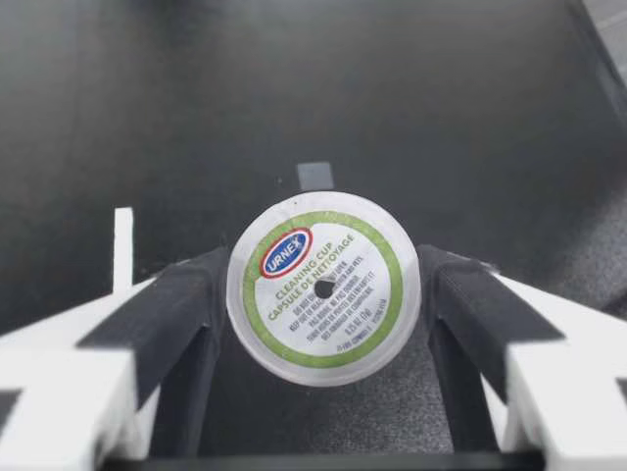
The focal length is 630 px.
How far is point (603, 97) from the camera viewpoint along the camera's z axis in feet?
1.308

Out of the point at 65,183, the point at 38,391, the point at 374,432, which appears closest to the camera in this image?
the point at 38,391

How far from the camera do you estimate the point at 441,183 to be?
14.01 inches

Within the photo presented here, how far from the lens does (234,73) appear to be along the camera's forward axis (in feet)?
1.262

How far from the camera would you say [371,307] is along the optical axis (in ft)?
0.414

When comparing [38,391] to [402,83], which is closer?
[38,391]

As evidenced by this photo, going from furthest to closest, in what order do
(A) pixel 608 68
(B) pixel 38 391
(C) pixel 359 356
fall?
(A) pixel 608 68
(C) pixel 359 356
(B) pixel 38 391

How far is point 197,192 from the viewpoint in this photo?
341 mm

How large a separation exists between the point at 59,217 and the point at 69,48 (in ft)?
0.399

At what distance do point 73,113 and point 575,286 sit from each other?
0.969 ft

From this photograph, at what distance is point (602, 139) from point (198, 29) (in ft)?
0.858

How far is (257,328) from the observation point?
0.129m

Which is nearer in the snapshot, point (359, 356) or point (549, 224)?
point (359, 356)

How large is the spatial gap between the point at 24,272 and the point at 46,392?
0.912ft

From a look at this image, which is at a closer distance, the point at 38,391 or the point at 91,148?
the point at 38,391

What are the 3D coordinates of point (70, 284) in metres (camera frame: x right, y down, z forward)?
(-0.130, 0.026, 0.309)

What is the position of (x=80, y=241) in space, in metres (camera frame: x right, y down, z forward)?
(-0.129, 0.005, 0.320)

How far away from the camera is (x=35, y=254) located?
315 millimetres

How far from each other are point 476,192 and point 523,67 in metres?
0.108

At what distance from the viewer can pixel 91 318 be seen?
80 millimetres

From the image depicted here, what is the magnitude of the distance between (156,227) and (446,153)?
169 millimetres

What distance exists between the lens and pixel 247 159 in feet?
1.161

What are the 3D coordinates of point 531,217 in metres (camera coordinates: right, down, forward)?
(0.111, -0.008, 0.349)
